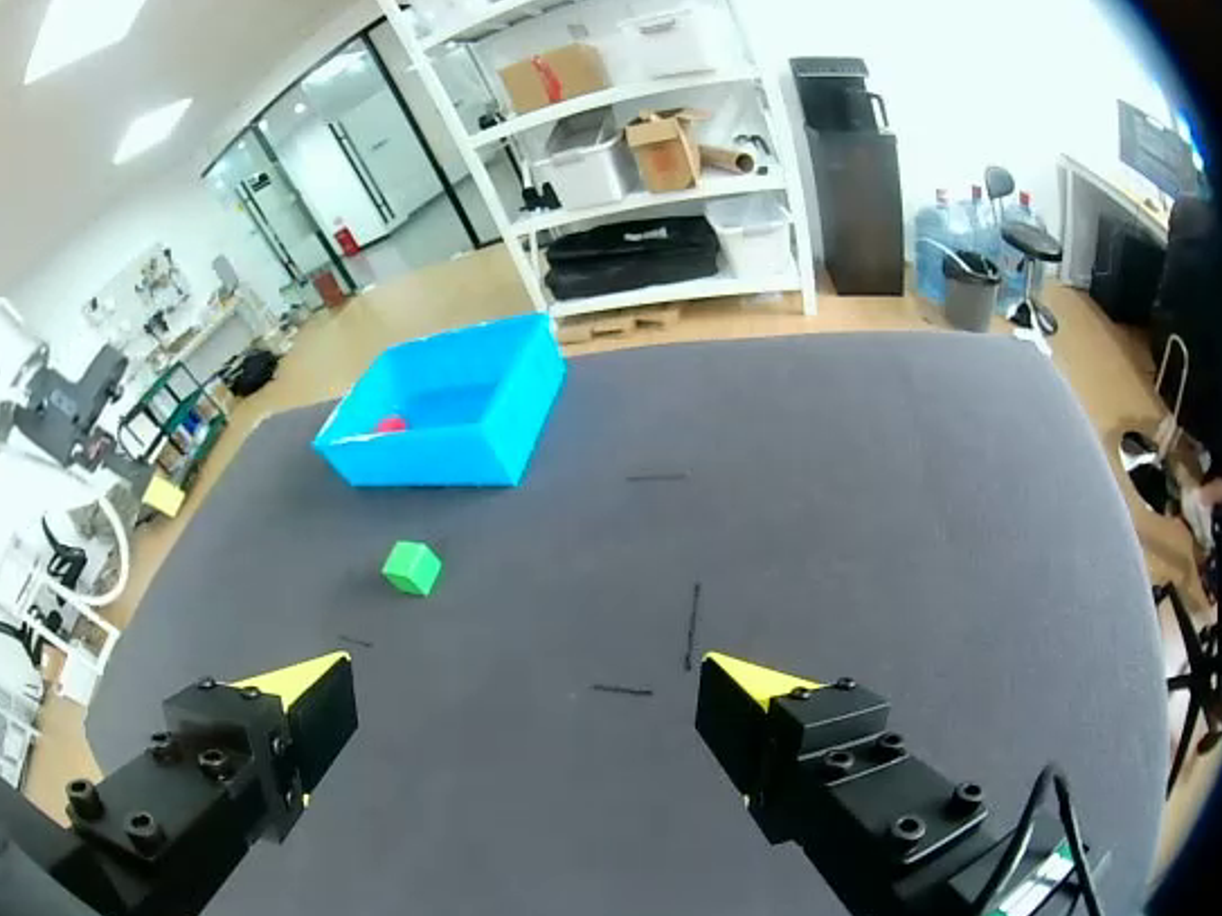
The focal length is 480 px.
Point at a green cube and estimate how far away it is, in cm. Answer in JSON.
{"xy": [408, 566], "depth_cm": 35.3}
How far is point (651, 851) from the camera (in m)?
0.190
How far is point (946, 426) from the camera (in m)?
0.270
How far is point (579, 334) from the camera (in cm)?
195.8
